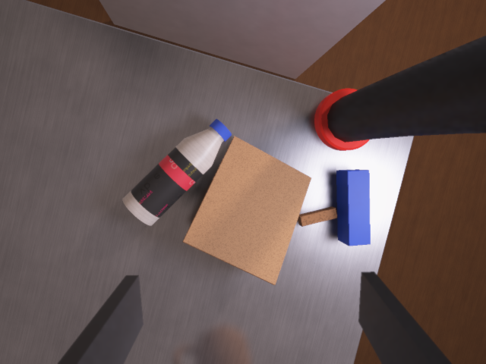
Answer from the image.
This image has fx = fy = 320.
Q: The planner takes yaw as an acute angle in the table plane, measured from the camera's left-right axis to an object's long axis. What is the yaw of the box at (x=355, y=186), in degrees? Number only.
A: 88
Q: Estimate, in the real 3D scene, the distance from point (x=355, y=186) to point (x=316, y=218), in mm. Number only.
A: 71
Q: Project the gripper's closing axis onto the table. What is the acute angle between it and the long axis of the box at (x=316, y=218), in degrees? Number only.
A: 11
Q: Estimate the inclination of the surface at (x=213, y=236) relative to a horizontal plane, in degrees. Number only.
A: 23
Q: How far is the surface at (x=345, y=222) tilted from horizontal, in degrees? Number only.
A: 88
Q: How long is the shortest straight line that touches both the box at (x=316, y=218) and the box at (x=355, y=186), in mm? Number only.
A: 6
